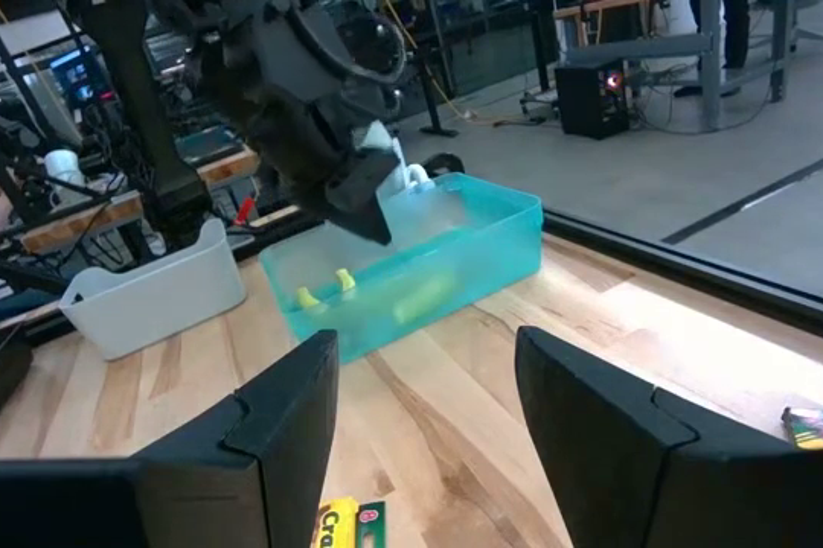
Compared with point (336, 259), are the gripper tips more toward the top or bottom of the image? The gripper tips are nearer the bottom of the image than point (336, 259).
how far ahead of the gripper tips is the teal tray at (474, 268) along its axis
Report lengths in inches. Around 12.5 inches forward.
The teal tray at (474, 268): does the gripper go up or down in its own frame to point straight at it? Go down.
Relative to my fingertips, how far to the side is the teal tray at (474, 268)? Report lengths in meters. My estimate is 0.065 meters to the right.
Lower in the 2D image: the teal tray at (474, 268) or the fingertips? In the 2D image, the fingertips appear lower than the teal tray at (474, 268).
